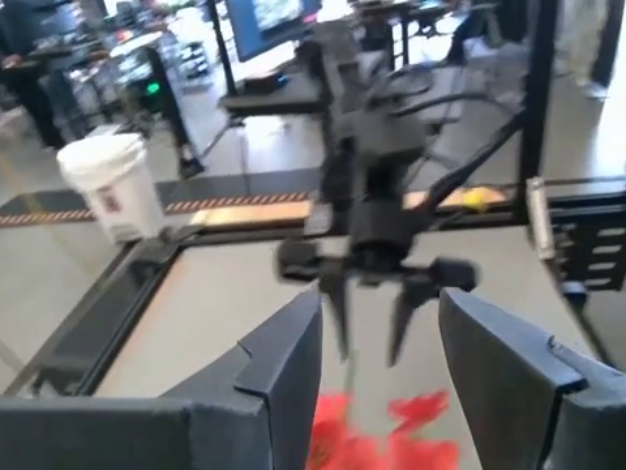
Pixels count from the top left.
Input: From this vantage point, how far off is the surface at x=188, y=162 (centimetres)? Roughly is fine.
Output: 365
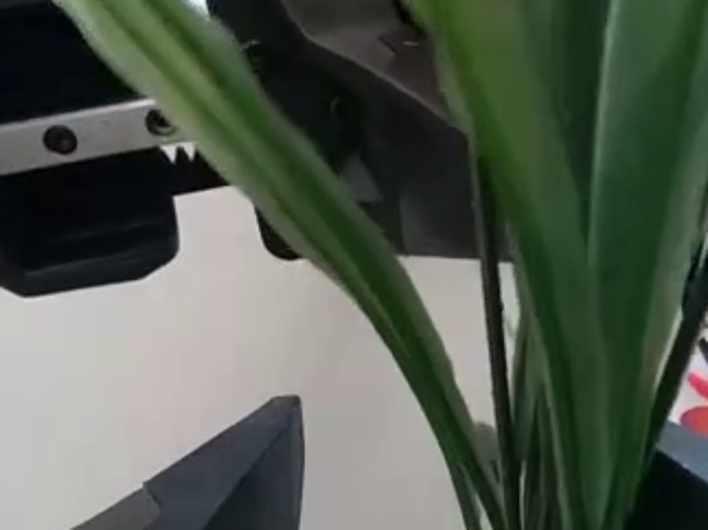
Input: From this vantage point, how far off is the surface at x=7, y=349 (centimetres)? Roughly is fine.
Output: 48
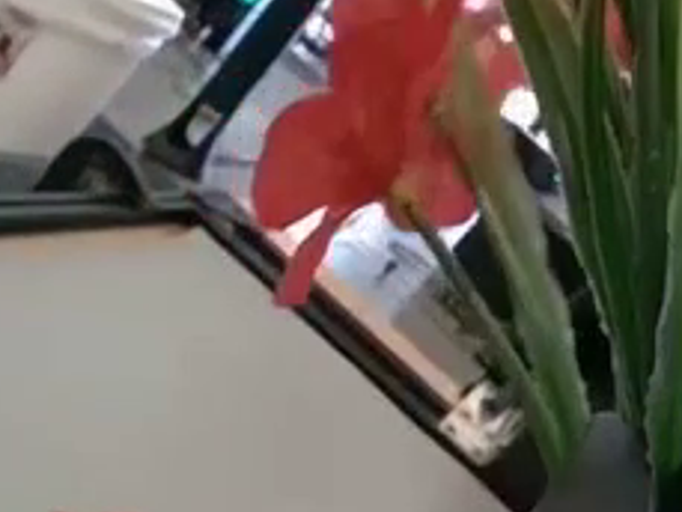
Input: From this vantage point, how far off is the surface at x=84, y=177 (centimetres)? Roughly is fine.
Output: 80
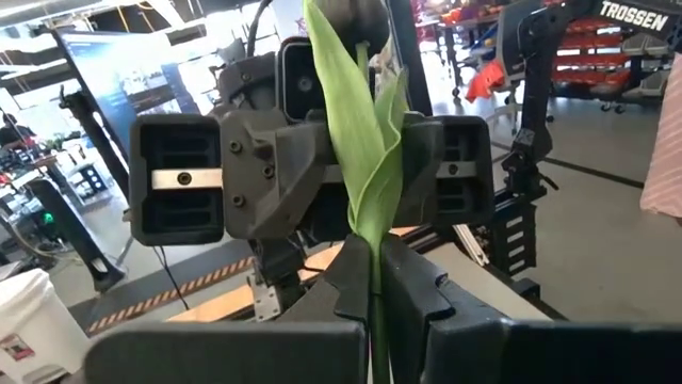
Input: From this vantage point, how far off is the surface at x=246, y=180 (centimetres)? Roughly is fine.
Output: 15
